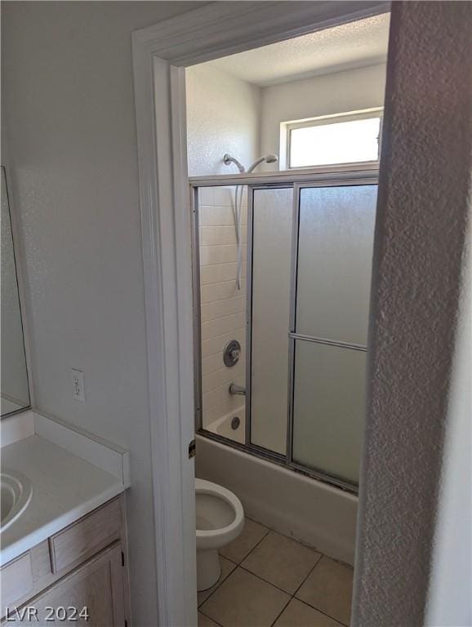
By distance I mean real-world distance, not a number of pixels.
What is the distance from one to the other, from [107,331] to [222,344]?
4.97 feet

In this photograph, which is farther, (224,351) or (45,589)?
(224,351)

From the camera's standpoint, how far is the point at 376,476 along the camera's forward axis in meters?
0.60

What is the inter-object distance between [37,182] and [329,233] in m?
1.30

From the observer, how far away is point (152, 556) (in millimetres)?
1492

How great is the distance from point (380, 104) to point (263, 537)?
2.52 meters

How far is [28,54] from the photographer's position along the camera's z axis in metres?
1.38

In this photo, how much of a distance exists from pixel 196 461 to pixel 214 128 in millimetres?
2001

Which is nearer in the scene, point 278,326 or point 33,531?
point 33,531

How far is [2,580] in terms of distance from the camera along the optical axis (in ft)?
3.82

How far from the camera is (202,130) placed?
2.59 meters

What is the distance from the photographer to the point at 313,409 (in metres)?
2.32

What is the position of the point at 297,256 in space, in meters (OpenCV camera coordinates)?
(0.31, -0.28, 2.21)

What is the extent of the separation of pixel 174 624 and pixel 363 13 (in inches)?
73.2

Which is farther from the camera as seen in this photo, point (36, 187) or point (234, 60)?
point (234, 60)

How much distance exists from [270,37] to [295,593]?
6.92 ft

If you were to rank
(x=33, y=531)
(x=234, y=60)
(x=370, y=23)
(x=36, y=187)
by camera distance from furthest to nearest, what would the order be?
(x=234, y=60), (x=370, y=23), (x=36, y=187), (x=33, y=531)

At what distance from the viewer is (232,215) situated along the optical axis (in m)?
2.83

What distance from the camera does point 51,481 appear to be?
1449 millimetres

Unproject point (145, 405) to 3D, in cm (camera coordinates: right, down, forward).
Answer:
(-28, 29, 138)

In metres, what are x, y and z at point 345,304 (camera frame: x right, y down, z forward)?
(0.53, -0.05, 2.14)

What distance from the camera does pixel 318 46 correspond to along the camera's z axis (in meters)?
2.29

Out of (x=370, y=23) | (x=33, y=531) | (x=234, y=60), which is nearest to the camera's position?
(x=33, y=531)
